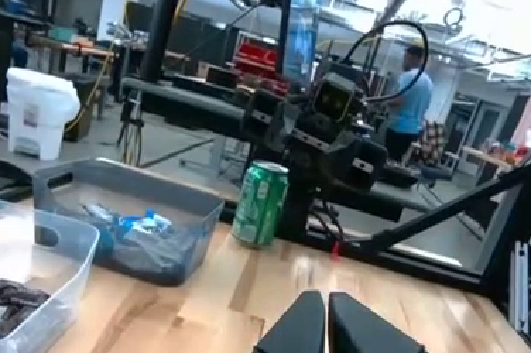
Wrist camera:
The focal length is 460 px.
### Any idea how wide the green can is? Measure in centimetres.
Approx. 6.2 centimetres.

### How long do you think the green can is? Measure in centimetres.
Approx. 12.6 centimetres.

